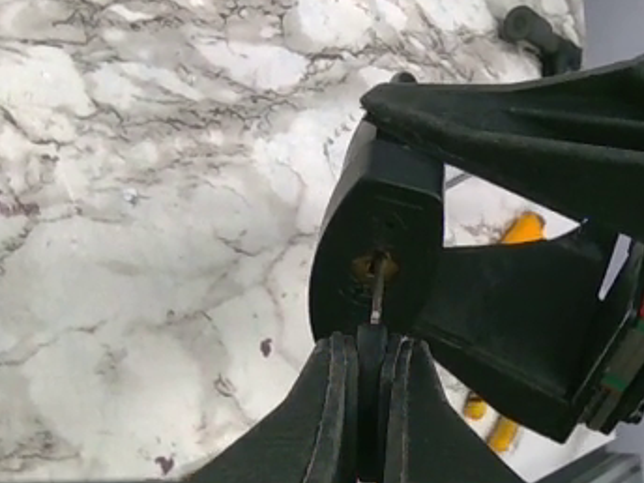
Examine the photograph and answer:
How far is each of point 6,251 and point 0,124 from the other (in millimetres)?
50

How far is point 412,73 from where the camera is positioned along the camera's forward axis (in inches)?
19.72

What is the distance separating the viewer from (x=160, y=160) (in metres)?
0.352

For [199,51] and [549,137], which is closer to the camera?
[549,137]

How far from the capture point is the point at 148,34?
354 millimetres

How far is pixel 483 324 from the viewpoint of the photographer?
21.3cm

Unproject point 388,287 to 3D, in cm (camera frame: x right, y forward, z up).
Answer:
(1.6, 17.9, -1.1)

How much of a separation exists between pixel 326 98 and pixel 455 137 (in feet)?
0.905

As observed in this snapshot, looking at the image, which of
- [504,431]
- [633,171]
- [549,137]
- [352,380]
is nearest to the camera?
[352,380]

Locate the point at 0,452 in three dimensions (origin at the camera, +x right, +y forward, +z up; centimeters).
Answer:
(-12.0, 28.9, -8.0)

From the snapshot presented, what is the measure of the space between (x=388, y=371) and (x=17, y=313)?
220 mm

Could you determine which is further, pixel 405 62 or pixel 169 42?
pixel 405 62

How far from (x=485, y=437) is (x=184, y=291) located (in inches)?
11.14

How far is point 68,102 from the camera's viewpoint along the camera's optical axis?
322 mm

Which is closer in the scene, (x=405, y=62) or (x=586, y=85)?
(x=586, y=85)

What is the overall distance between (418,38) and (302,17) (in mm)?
115

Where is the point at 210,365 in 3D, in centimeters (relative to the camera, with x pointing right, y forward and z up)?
(-5.3, 36.1, -6.0)

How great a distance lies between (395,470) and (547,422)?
14.4 centimetres

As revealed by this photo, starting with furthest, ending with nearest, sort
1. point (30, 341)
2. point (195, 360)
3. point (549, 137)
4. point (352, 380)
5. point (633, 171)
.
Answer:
1. point (195, 360)
2. point (30, 341)
3. point (549, 137)
4. point (633, 171)
5. point (352, 380)

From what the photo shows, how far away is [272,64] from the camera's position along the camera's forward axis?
0.409m

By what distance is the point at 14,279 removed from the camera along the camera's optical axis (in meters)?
0.299

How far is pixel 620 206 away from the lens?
0.159 metres

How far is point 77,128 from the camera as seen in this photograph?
0.324 m
